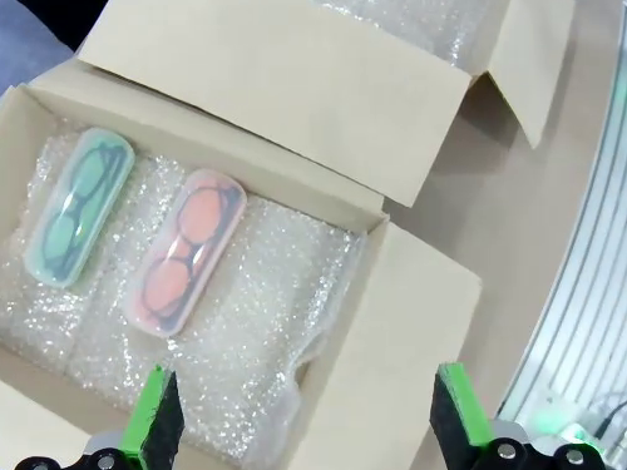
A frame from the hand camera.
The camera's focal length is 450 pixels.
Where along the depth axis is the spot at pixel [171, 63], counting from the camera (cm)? I'd say 37.9 centimeters.
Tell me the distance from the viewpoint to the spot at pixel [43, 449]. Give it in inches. Depth: 12.8 inches.
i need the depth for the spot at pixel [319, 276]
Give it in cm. 42.7 centimeters from the camera.
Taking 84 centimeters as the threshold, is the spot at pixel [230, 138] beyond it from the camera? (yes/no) no
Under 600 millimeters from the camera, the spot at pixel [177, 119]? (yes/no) yes
